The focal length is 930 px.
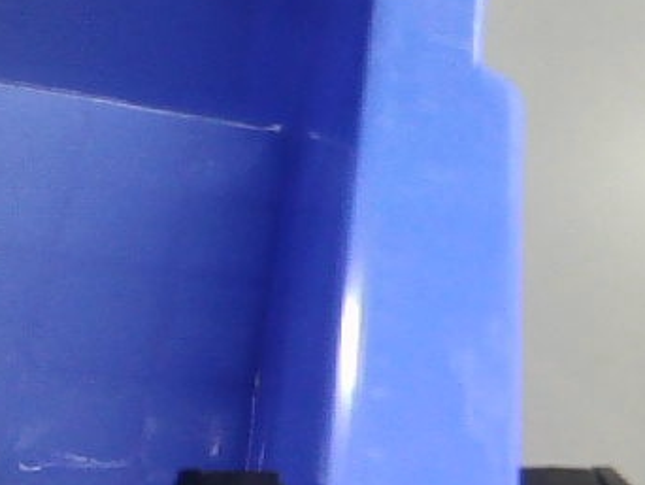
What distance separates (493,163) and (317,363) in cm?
4.2

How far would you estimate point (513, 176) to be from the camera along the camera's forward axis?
12.0cm

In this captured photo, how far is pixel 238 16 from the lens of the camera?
25.7cm

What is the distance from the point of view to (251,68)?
0.906 ft

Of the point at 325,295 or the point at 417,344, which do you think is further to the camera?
the point at 325,295

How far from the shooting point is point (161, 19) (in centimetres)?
25.7

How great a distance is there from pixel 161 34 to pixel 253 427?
0.389 ft

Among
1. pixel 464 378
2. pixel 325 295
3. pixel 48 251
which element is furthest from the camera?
pixel 48 251

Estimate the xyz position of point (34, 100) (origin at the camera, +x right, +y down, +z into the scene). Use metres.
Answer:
(-0.092, -0.045, 0.308)

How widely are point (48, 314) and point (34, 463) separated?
0.157ft

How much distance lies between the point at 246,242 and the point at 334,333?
0.665 feet

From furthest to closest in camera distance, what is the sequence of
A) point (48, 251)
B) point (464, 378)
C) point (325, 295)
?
point (48, 251), point (325, 295), point (464, 378)

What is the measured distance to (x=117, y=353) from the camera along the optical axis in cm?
27.3

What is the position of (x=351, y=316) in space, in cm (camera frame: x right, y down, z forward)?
(0.4, 0.9, 11.2)

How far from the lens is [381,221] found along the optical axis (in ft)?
0.357

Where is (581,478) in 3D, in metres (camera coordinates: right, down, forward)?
(0.030, 0.027, 0.105)

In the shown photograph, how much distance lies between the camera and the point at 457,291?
0.113 m

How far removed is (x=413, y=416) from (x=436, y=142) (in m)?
0.032

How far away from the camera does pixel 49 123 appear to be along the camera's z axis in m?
0.305

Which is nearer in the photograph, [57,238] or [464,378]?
[464,378]

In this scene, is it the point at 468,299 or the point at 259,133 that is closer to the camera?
the point at 468,299

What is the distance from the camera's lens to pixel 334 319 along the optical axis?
0.114 metres

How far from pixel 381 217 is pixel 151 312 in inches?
7.64
